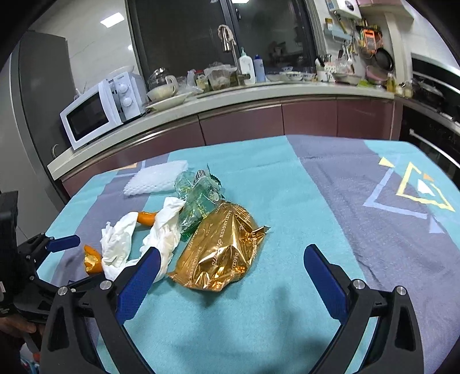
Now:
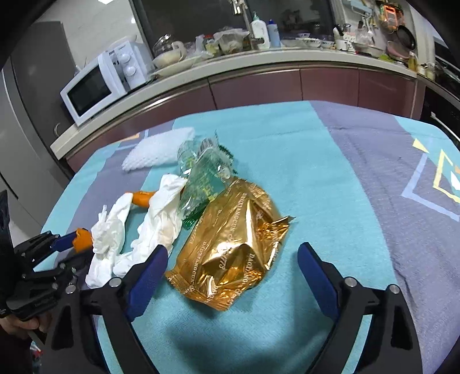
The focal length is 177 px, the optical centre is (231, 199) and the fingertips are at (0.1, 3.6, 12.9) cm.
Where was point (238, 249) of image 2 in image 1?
[226, 249]
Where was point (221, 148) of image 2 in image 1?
[212, 177]
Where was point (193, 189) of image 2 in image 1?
[190, 208]
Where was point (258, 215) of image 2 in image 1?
[240, 226]
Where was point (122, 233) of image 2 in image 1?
[129, 244]
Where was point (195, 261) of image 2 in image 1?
[192, 262]
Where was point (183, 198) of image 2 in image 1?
[181, 217]
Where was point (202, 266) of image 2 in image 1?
[198, 264]
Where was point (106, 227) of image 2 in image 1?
[117, 238]
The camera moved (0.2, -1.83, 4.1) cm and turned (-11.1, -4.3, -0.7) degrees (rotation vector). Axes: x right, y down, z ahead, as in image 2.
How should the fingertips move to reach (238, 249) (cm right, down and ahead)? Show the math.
Same point in image 1: (226, 249)
Lens distortion: small
Without the rotation = (226, 249) rotated by (11.1, 4.3, 0.7) degrees = (239, 213)
Disparity in y = 213 - 249 = -36 px
Pixels from centre = 213 - 199 = 14 px
Depth = (focal length · move down - pixels from centre · move ahead) / disparity = (177 · (-1.83) - 14 · 4.1) / (-36) = (-323.91 - 57.4) / (-36) = -381.31 / (-36) = 10.6 cm
Right of the camera = (x - centre x) · depth / focal length = (238 - 231) · 10.6 / 177 = 0.4 cm
Down from the camera = (y - centre y) · depth / focal length = (249 - 199) · 10.6 / 177 = 3.0 cm
From the fingertips = (right, down, depth) - fingertips = (0.4, 3.0, 10.6) - (0.1, 3.6, 12.9) = (0.3, -0.6, -2.3) cm
Between the fingers? maybe
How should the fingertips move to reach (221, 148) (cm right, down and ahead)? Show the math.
Same point in image 1: (212, 177)
Lens distortion: small
Without the rotation = (212, 177) rotated by (11.1, 4.3, 0.7) degrees = (225, 141)
Disparity in y = 141 - 148 = -7 px, too small to triangulate
Estimated depth ≈ 14.6 cm
Right of the camera = (x - centre x) · depth / focal length = (221 - 231) · 14.6 / 177 = -0.8 cm
Down from the camera = (y - centre y) · depth / focal length = (148 - 199) · 14.6 / 177 = -4.2 cm
From the fingertips = (right, down, depth) - fingertips = (-0.8, -4.2, 14.6) - (0.1, 3.6, 12.9) = (-0.9, -7.8, 1.7) cm
Between the fingers? no
